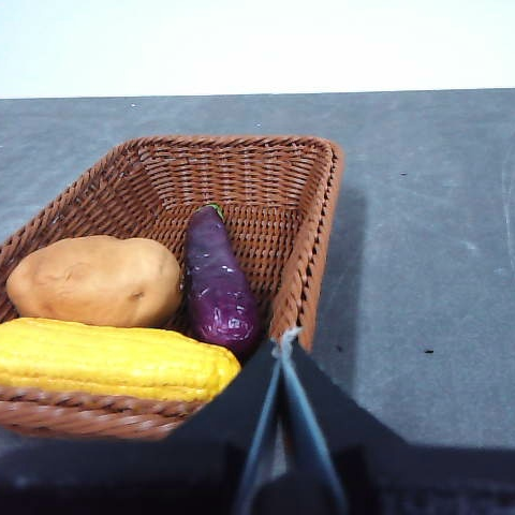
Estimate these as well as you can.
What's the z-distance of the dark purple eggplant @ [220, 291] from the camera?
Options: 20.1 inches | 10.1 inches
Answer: 10.1 inches
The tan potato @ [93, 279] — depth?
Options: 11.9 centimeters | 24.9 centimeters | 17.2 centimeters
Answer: 24.9 centimeters
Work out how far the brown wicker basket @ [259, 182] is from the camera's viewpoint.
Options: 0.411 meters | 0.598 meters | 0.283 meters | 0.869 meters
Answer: 0.411 meters
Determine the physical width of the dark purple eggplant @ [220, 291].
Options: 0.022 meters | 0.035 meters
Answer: 0.035 meters
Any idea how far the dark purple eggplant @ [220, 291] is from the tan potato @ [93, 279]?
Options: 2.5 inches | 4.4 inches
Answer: 2.5 inches
